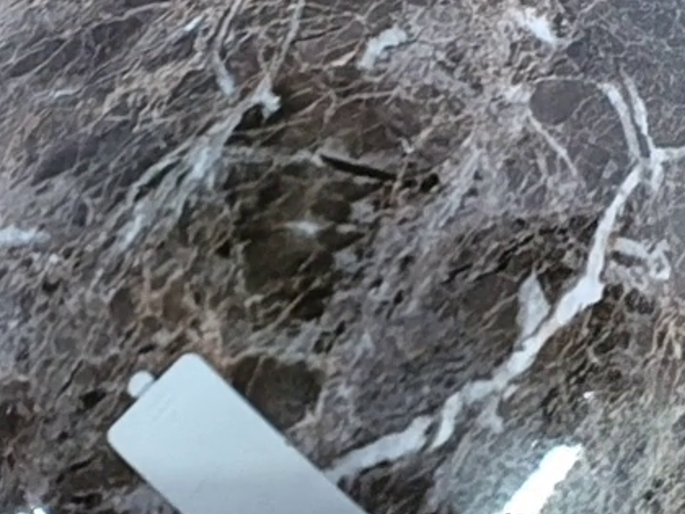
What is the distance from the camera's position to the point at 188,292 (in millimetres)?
105

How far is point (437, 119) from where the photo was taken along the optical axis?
124mm

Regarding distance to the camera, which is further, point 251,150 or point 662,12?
point 662,12

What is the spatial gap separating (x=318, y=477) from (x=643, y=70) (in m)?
0.140

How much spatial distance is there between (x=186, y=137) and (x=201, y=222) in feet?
0.061

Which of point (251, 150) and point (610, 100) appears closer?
point (251, 150)

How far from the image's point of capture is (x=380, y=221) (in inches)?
4.58

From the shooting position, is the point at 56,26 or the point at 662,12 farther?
the point at 662,12

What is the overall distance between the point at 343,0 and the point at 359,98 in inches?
1.05

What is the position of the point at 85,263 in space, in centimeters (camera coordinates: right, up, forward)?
(-5.0, -0.1, 10.2)

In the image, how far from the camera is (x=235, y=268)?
0.355ft

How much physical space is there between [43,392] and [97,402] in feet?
0.037

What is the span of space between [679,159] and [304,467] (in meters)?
0.130

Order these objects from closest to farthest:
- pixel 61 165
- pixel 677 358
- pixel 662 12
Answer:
pixel 61 165, pixel 677 358, pixel 662 12

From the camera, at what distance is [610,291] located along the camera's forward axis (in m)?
0.126

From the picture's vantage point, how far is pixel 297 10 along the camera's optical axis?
122mm

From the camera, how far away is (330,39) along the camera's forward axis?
12.2cm

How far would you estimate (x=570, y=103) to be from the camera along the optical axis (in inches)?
5.26

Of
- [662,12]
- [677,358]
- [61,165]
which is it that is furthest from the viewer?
[662,12]

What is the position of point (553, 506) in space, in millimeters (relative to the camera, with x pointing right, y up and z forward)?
(50, -56, 114)

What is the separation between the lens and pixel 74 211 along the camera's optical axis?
0.103 metres

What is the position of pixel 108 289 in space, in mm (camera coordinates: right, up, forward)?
(-45, -6, 102)
